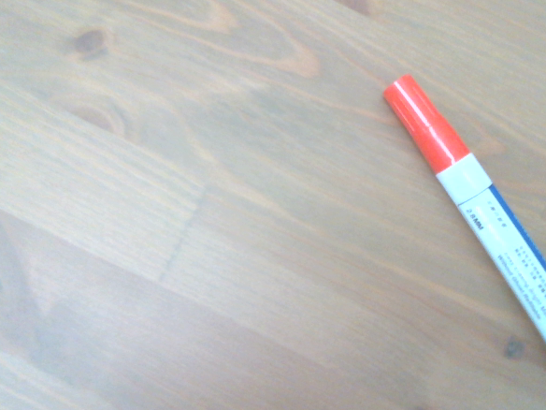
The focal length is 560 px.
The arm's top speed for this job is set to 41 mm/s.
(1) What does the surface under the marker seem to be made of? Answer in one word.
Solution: Wood
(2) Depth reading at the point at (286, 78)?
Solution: ~0.234 metres
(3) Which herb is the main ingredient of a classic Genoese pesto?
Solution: Basil
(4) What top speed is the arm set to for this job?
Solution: 41 mm/s
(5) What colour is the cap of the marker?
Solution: Orange-red
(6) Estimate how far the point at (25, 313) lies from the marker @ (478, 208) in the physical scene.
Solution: ~0.176 metres
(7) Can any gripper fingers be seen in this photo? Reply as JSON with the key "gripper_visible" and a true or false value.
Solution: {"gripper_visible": false}
